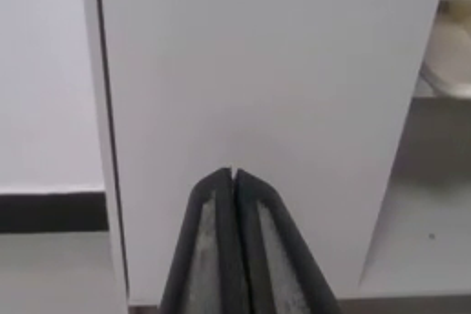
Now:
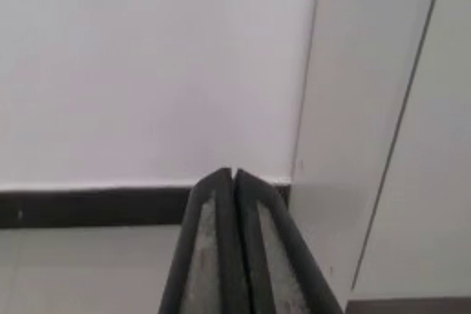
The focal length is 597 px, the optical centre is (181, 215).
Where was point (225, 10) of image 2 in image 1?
[20, 17]
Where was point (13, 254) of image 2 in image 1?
out of view
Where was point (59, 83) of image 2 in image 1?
out of view
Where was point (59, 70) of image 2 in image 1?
out of view
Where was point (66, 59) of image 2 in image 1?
out of view
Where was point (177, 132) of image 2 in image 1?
out of view
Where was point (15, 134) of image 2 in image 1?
out of view
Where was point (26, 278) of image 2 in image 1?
out of view
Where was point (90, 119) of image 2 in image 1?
out of view
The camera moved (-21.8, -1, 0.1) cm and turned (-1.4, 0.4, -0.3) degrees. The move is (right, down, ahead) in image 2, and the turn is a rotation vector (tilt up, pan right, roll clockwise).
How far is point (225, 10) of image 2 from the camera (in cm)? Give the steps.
Same point in image 1: (20, 17)
Lens distortion: small
Corrected for the turn = (20, 17) rotated by (1.4, -0.4, 0.3) degrees = (15, -1)
Shift in x = 15 - 225 = -210 px
Pixels from centre = 15 - 181 = -166 px
Depth = (focal length · move right - pixels from centre · move ahead) / shift = (597 · (-21.8) - (-166) · 0.1) / (-210) = (-13014.6 - (-16.6)) / (-210) = -12998 / (-210) = 61.9 cm
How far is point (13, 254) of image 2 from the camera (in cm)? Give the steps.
Same point in image 1: out of view, so can't triangulate
Estimated depth ≈ 74.8 cm
